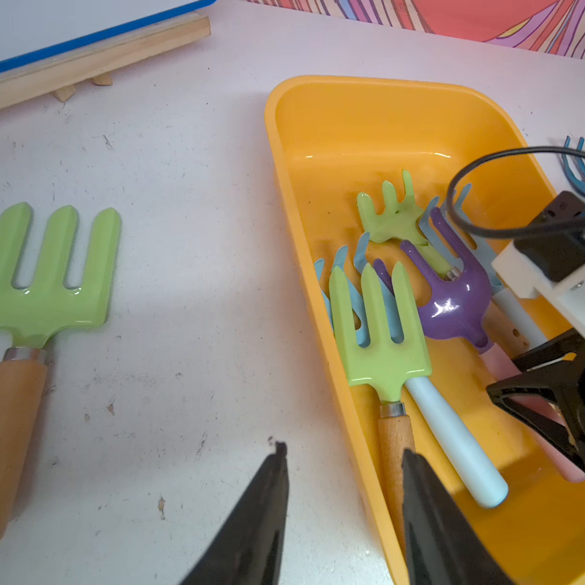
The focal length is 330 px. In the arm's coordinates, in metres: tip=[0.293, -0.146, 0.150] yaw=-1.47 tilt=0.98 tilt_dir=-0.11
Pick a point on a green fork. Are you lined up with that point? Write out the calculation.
Green fork: at (34, 311)
Going straight down, the gripper lands at: (280, 470)
Gap right in the image ≈ -0.161 m
Gap up in the image ≈ 0.083 m
Image right, in the arm's axes = (cos(yaw), sin(yaw)) = (cos(-1.47), sin(-1.47)) = (0.101, -0.995)
Image up, in the arm's axes = (-sin(yaw), cos(yaw)) = (0.995, 0.101)
Move = gap right × image right + gap up × image up = -0.161 × (0.101, -0.995) + 0.083 × (0.995, 0.101) = (0.066, 0.169) m
Target = tip + move = (0.293, -0.146) + (0.066, 0.169) = (0.359, 0.023) m
Distance to move = √(0.066² + 0.169²) = 0.181 m
Lined up (within 0.02 m)? 0.181 ≥ 0.02, so no
